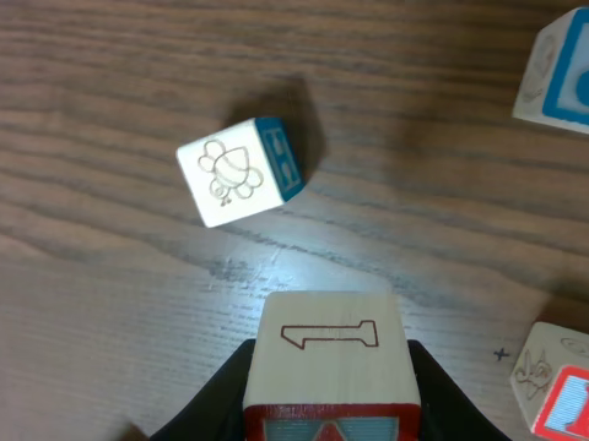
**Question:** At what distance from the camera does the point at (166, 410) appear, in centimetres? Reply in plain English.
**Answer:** The point at (166, 410) sits about 21.1cm away.

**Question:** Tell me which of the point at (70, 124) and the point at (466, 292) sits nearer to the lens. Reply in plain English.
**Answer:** That's the point at (466, 292).

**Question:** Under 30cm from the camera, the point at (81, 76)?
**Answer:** Yes

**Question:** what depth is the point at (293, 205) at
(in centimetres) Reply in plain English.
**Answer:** The camera is 16.5cm from the point at (293, 205).

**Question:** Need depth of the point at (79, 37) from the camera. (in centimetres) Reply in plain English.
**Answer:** 17.1cm from the camera.

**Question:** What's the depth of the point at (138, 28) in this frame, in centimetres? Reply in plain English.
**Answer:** Looks like 16.4cm.

